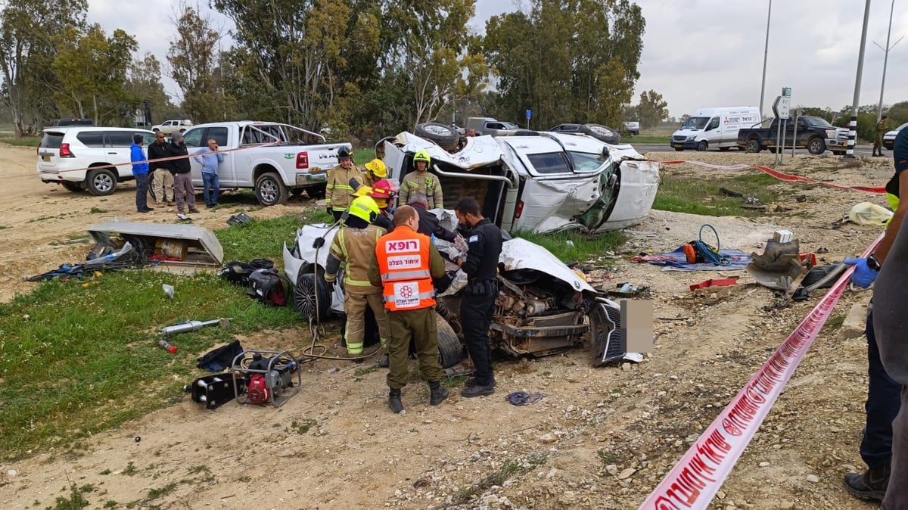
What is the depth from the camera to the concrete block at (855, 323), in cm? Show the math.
Edge pixels: (856, 303), (851, 338)
Physical span across the line of sight ≈ 28.5 cm
Apparent span = √((856 − 851)² + (338 − 303)²) = 35 px
Focal length ≈ 580 px
Depth = focal length × physical span / apparent span = 580 × 28.5 / 35 = 472.3 cm
